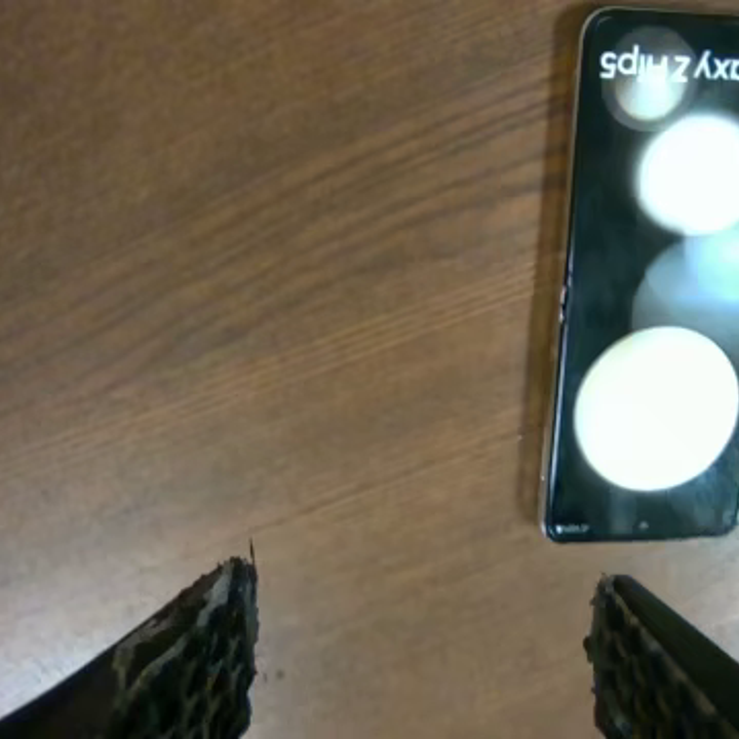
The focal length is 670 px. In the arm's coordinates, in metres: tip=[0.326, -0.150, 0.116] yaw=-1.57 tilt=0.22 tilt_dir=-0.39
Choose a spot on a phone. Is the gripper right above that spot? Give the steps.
Phone: pixel (692, 81)
Where the gripper would land: (401, 380)
Gap right in the image ≈ 0.084 m
Gap up in the image ≈ 0.091 m
Image right, in the arm's axes = (cos(yaw), sin(yaw)) = (cos(-1.57), sin(-1.57)) = (0.001, -1.000)
Image up, in the arm's axes = (-sin(yaw), cos(yaw)) = (1.000, 0.001)
Move = gap right × image right + gap up × image up = 0.084 × (0.001, -1.000) + 0.091 × (1.000, 0.001) = (0.091, -0.084) m
Target = tip + move = (0.326, -0.150) + (0.091, -0.084) = (0.417, -0.234) m
Distance to move = √(0.091² + (-0.084)²) = 0.124 m
Lined up (within 0.02 m)? 0.124 ≥ 0.02, so no
